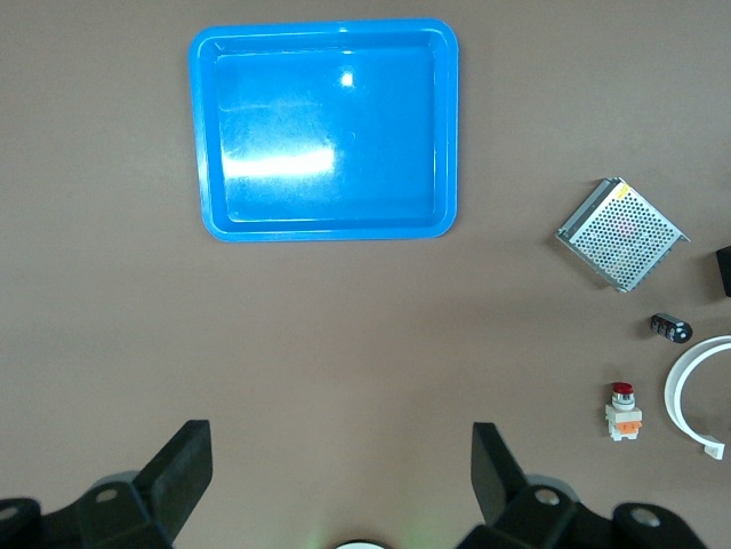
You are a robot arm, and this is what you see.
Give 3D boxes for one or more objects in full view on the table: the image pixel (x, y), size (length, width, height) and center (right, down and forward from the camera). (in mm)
1. blue plastic tray: [332, 130]; [331, 262, 30]; [-52, -177, 573] mm

